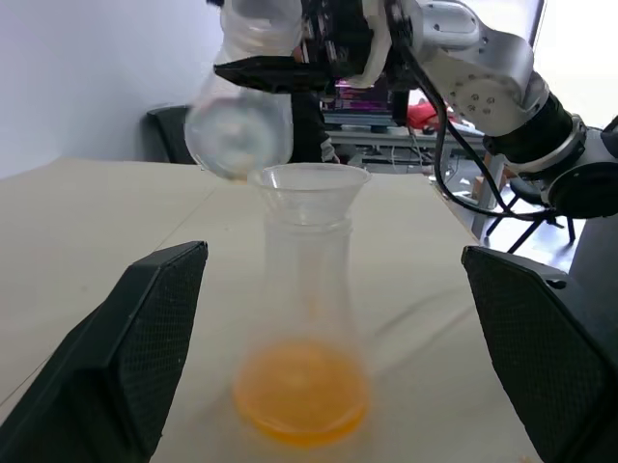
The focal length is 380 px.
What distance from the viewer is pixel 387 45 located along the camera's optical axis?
22.8 cm

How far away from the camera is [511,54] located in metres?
0.257

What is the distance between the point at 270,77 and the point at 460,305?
0.802 ft

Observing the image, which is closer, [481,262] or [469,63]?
[481,262]

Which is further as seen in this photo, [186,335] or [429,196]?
[429,196]

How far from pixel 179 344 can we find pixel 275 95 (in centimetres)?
22.4

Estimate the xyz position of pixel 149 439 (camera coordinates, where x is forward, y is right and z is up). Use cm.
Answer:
(6.7, -2.9, -3.7)

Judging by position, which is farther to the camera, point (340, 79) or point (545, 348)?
point (340, 79)

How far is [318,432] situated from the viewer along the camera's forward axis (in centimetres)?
21.4

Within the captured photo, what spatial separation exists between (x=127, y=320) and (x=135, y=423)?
1.8 cm

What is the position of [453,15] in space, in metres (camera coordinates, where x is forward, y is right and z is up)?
(0.248, 0.095, 0.144)

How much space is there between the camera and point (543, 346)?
0.070 meters

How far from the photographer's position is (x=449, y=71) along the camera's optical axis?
26.0 cm

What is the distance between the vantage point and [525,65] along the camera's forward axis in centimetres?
26.0

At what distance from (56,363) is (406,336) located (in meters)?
0.275

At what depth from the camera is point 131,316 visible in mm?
63

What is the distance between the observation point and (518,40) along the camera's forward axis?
0.260 meters

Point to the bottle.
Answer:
(304, 317)
